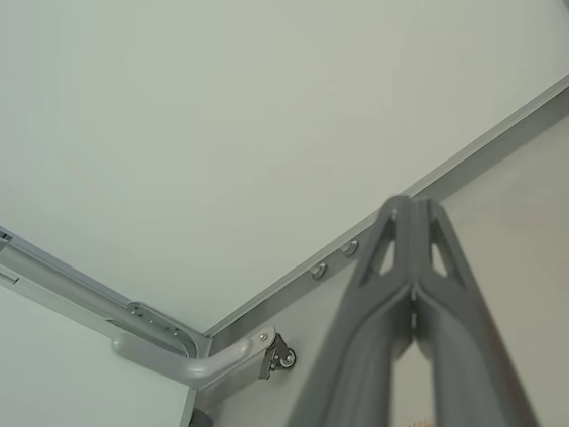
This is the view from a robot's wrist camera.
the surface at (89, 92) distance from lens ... 75.8 cm.
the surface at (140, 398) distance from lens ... 89.8 cm.
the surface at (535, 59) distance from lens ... 65.0 cm.
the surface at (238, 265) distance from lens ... 95.4 cm.
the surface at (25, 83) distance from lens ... 75.6 cm.
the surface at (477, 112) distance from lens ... 71.6 cm.
